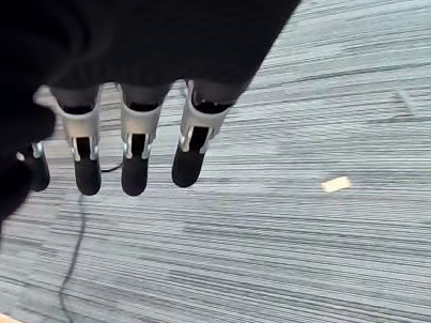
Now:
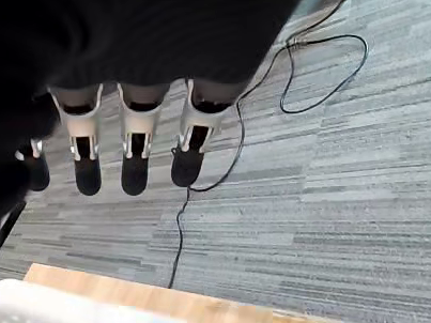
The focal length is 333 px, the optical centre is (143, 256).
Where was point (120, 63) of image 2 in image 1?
on the gripper
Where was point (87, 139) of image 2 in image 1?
on the gripper
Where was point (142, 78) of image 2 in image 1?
on the gripper
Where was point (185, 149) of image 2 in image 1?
on the gripper
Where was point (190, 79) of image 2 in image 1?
on the gripper
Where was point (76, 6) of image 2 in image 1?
on the gripper
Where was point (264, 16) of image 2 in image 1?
on the gripper
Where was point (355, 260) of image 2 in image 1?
on the gripper
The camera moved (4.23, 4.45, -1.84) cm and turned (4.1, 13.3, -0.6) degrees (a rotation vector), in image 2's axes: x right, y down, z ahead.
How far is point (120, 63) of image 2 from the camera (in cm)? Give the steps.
In image 1: it moves with the camera, so can't triangulate
Depth by eye: about 7.3 cm
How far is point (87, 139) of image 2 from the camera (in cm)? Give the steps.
In image 1: it moves with the camera, so can't triangulate
Depth by eye: about 15.0 cm
